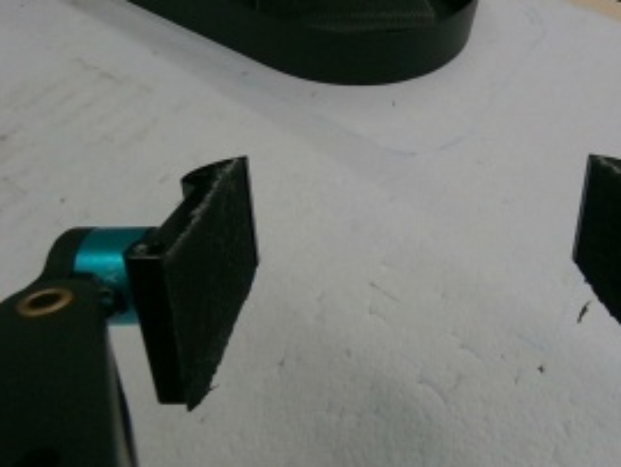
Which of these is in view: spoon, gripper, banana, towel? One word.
Gripper
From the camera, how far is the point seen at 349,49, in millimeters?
238
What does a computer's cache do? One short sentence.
It keeps frequently used data close at hand so it can be accessed faster.
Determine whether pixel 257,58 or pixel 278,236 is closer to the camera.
pixel 278,236
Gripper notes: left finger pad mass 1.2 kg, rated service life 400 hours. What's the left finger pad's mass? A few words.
1.2 kg
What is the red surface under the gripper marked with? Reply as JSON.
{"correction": "The surface is white, not red", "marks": "faint scuffs and small dark specks"}
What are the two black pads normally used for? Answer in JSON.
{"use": "gripping and holding objects"}
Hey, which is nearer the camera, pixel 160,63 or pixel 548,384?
pixel 548,384
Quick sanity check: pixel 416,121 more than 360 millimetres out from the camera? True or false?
false
